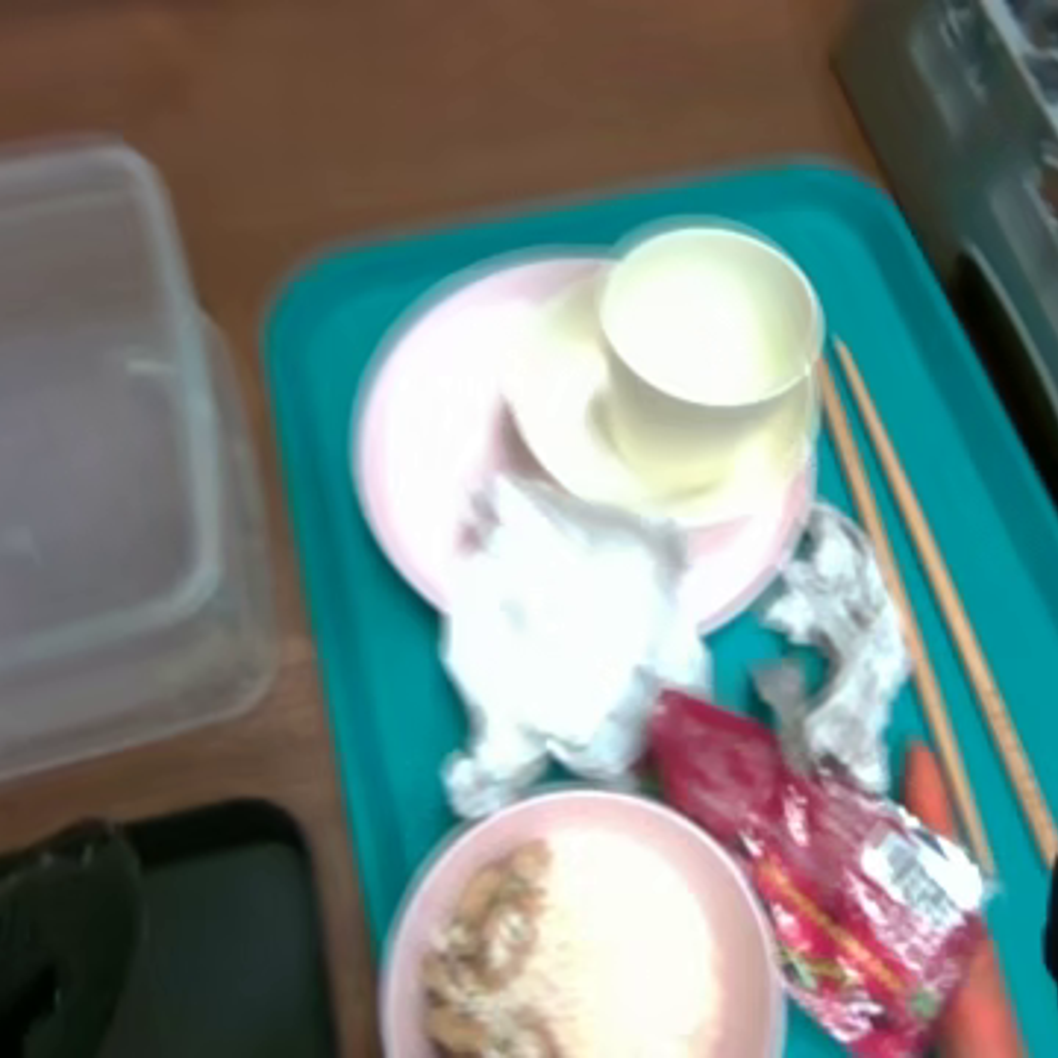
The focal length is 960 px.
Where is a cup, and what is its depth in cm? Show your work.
Position in the image: (706, 298)
Edges: (711, 227), (711, 483)
Size in the image = 483 - 227 = 256 px
True size ≈ 9.4 cm
Distance from the camera = focal length · true size / size in the image = 960 · 9.4 / 256 = 35.2 cm
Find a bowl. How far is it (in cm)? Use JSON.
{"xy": [630, 818], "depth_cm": 31.5}
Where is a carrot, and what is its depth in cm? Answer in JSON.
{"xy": [988, 1000], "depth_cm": 31.0}
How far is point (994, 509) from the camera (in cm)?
41.3
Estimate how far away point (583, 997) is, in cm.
31.2
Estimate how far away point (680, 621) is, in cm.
34.8
